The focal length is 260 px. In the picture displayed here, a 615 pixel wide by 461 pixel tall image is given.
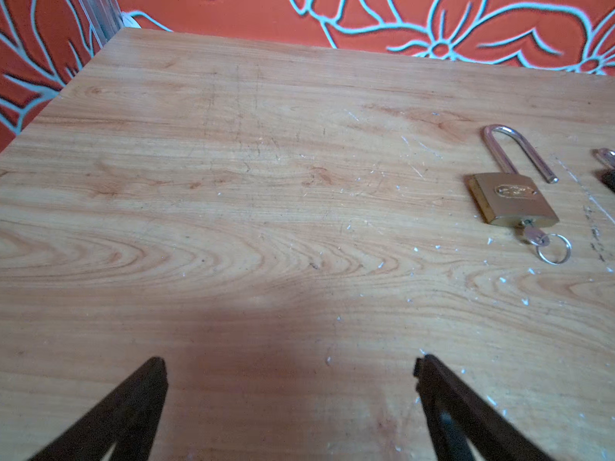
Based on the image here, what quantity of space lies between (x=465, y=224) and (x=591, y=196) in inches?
5.63

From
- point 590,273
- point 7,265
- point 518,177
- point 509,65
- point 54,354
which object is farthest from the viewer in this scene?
point 509,65

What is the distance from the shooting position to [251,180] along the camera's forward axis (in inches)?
8.96

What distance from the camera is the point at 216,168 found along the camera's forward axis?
23.0cm

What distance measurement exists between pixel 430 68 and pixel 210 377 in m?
0.431

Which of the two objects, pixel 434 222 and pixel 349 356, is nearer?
pixel 349 356

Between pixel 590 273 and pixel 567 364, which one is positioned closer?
pixel 567 364

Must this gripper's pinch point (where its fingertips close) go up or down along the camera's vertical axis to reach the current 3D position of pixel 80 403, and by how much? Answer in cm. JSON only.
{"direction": "down", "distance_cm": 3.9}

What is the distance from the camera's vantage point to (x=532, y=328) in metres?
0.187

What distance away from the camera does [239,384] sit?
0.148m

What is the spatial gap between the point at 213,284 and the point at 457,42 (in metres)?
0.474

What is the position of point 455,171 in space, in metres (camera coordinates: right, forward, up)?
(0.144, 0.262, 0.054)

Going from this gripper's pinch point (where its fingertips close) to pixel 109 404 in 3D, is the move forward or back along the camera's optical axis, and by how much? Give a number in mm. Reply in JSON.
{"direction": "back", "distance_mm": 27}

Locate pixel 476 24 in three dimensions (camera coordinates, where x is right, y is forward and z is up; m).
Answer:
(0.242, 0.381, 0.280)

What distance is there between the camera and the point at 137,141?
23.8 centimetres

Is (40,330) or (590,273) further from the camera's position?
(590,273)

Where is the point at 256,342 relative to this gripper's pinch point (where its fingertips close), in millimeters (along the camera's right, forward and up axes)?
(-25, 65, -17)

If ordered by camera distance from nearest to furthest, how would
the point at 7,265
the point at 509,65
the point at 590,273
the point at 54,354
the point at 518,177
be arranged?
the point at 54,354 < the point at 7,265 < the point at 590,273 < the point at 518,177 < the point at 509,65

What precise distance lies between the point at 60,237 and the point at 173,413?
0.480 ft

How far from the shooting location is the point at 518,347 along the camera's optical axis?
0.588 feet

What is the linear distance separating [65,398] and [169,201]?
0.429ft

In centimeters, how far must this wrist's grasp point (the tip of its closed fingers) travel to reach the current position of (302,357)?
6.9

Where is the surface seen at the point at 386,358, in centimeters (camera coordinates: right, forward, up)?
(4.8, 16.6, -7.3)

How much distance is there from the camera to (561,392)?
0.551ft

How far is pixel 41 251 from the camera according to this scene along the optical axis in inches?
6.80

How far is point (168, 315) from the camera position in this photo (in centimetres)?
16.2

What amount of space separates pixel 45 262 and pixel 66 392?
0.288 ft
